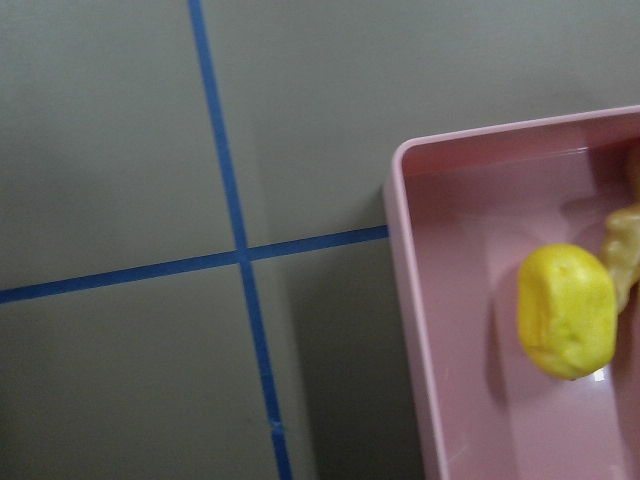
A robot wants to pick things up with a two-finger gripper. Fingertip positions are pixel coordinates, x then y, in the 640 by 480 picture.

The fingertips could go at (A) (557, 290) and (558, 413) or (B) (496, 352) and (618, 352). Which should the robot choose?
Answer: B

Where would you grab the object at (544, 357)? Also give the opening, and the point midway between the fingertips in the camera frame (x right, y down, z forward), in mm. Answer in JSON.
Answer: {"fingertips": [[497, 280], [620, 288]], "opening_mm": 89, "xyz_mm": [171, 30, 332]}

